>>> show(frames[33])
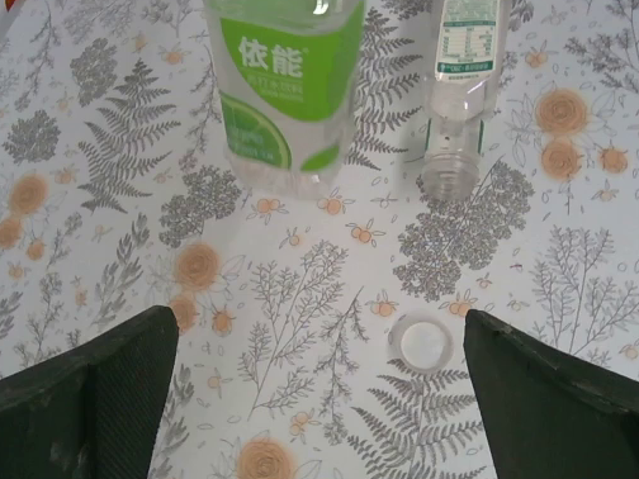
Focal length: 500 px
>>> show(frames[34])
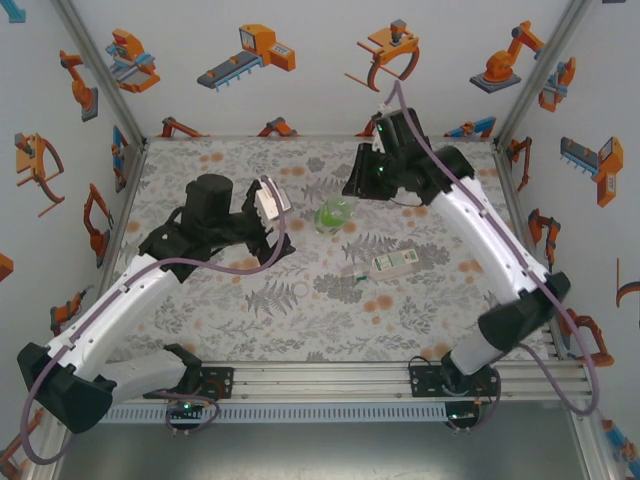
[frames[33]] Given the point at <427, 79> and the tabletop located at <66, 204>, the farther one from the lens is the tabletop located at <66, 204>.
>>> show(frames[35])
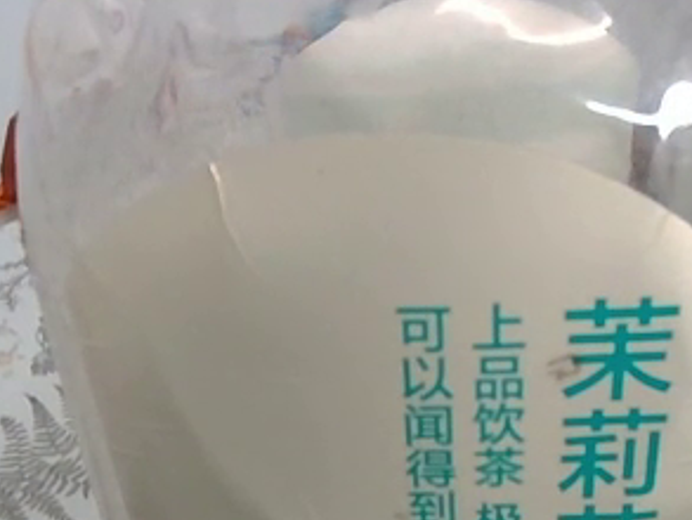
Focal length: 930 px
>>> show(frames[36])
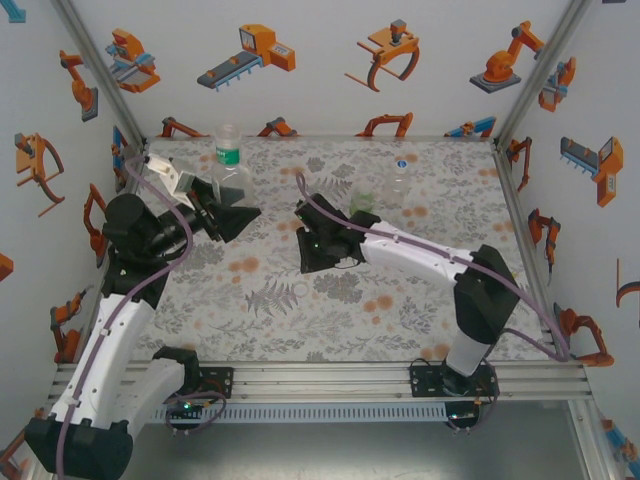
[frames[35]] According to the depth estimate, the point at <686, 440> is 6.0 cm from the camera.
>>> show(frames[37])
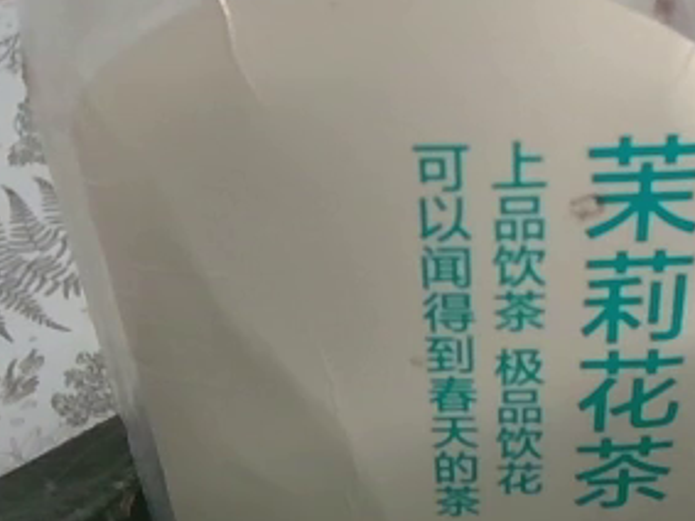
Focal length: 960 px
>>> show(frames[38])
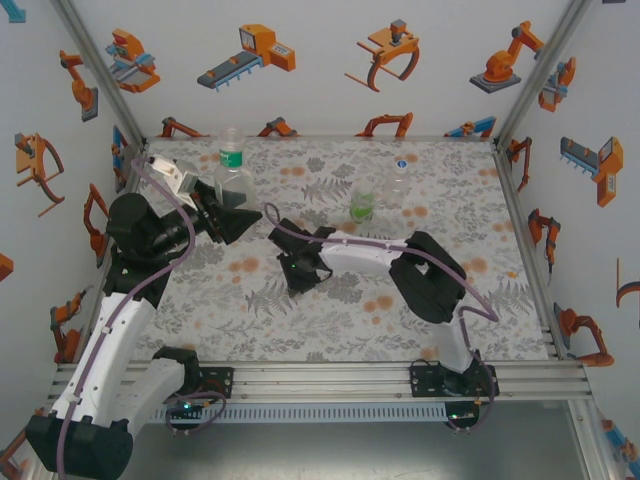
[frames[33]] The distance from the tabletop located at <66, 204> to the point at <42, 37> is 19.7 cm.
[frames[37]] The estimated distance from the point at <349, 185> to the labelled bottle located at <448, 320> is 1.1 cm.
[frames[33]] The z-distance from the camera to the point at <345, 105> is 22.0 cm.
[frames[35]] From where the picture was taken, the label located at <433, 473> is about 6.1 cm away.
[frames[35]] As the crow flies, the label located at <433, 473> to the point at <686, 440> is 1.7 cm.
